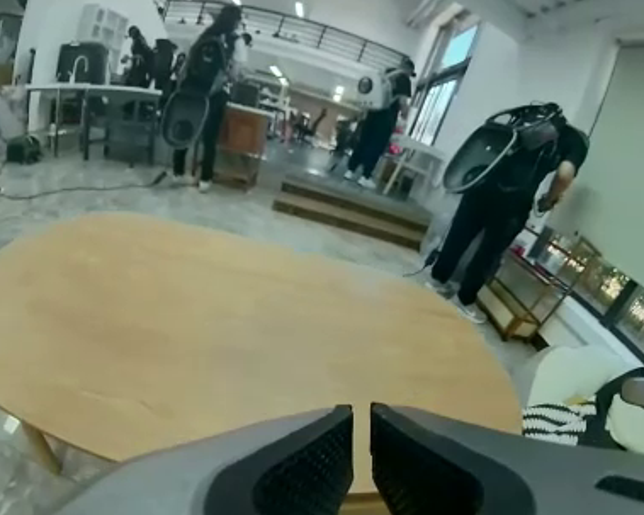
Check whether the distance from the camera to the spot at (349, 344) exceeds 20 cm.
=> yes
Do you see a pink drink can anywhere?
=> no
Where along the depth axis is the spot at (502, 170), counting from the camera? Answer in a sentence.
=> The image puts the spot at (502, 170) at a depth of 106.4 cm.
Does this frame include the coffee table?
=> yes
